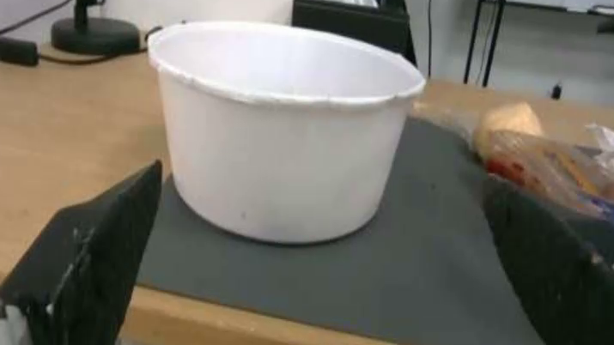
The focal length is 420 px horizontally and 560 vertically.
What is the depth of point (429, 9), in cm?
281.4
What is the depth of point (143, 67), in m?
0.65
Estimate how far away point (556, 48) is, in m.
2.81
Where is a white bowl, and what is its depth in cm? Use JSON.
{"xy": [284, 115], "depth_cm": 26.2}
